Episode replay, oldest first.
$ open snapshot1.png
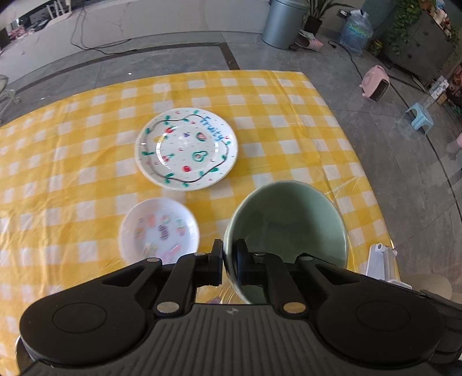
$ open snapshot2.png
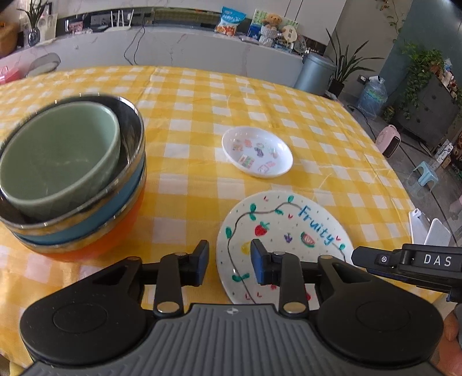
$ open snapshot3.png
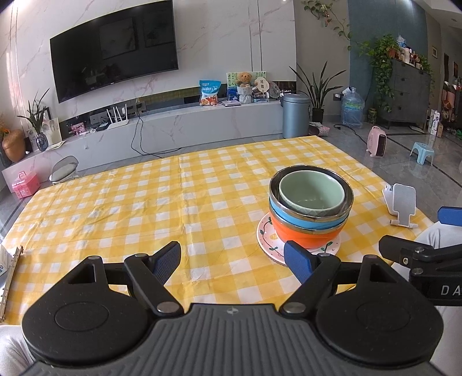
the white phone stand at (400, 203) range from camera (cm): 36.7
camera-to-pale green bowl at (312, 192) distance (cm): 33.1
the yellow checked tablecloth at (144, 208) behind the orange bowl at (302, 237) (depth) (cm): 19.8
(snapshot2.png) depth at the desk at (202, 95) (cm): 37.0
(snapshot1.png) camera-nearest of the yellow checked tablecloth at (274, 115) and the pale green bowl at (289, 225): pale green bowl
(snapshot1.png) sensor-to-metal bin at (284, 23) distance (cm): 106.4
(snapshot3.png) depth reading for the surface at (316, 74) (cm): 197.7
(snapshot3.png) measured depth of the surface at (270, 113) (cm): 186.6
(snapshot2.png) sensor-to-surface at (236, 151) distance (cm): 28.3
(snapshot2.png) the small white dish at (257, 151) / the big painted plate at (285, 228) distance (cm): 12.7
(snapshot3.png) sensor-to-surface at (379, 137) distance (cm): 140.8
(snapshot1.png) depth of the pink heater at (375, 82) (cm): 105.5
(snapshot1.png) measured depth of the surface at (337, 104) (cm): 107.4
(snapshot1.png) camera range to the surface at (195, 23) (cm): 112.4
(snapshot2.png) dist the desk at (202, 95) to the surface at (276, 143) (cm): 17.5
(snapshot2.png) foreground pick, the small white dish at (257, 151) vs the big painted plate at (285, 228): big painted plate
